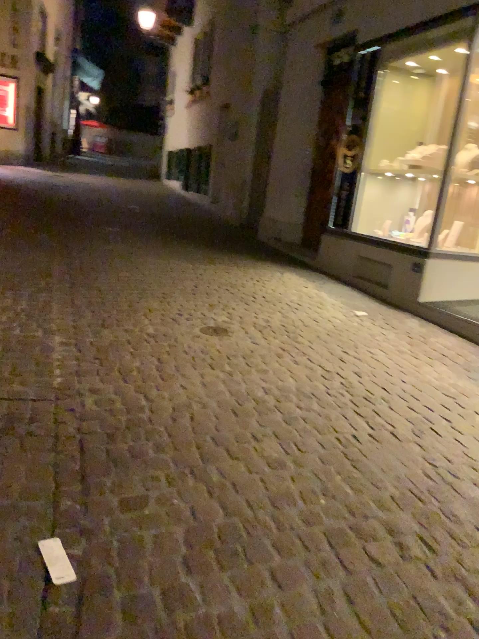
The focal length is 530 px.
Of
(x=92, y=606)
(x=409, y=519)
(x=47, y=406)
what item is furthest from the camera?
(x=47, y=406)

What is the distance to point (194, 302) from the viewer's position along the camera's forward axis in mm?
4133

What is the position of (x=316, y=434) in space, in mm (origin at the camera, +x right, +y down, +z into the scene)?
(353, 549, 2395)

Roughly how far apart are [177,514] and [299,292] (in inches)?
125

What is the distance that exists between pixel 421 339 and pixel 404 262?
0.96 m

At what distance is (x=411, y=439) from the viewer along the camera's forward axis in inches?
95.1

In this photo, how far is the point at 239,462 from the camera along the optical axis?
2.13m

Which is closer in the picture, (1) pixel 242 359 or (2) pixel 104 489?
(2) pixel 104 489

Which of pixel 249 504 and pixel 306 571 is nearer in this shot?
pixel 306 571

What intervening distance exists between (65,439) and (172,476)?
50 centimetres

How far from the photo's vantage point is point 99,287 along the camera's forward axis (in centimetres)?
423

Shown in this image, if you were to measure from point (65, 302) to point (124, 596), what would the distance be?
262cm

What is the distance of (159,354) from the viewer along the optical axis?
10.1 ft

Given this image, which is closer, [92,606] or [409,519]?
[92,606]

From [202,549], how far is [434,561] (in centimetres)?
74

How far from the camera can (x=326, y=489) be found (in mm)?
2004

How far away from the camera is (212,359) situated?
3094 millimetres

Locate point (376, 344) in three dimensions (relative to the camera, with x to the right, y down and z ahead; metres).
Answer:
(0.94, 0.22, 3.63)

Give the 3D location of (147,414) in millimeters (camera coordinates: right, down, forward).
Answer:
(-416, 463, 2420)

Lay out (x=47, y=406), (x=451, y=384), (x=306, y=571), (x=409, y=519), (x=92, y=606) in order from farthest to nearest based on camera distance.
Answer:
(x=451, y=384), (x=47, y=406), (x=409, y=519), (x=306, y=571), (x=92, y=606)

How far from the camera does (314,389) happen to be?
2.85 metres

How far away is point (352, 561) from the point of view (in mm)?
1662

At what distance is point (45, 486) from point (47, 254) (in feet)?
11.5
